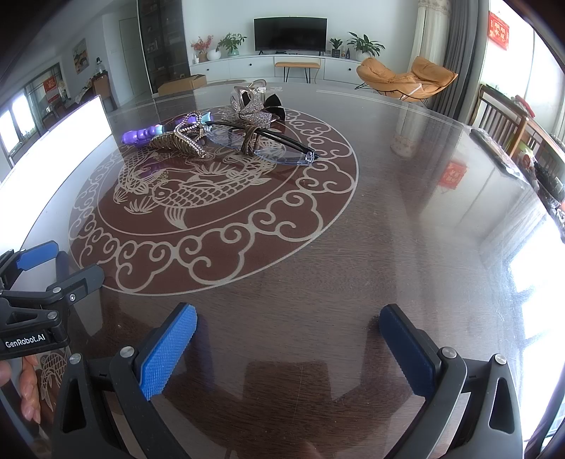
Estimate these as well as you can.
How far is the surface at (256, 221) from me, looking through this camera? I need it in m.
Around 0.156 metres.
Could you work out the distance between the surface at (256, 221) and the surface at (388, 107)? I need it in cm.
Close to 38.7 centimetres.
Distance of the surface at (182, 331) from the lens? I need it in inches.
It's 3.7 inches away.
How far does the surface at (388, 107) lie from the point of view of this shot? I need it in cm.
About 33.8 centimetres from the camera.
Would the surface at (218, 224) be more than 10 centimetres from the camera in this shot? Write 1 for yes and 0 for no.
1
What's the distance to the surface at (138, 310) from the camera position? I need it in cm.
Depth: 11.4 centimetres.
